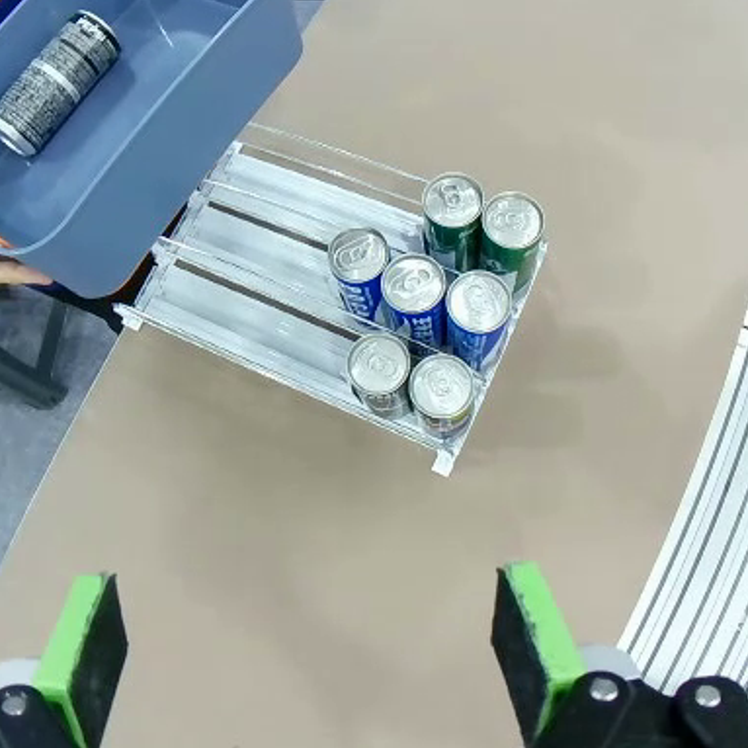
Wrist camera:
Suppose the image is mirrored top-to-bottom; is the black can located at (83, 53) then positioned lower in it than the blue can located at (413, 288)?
Yes

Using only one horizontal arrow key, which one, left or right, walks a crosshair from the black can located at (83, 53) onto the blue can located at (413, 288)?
Right

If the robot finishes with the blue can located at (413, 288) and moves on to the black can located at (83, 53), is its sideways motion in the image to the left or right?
Left

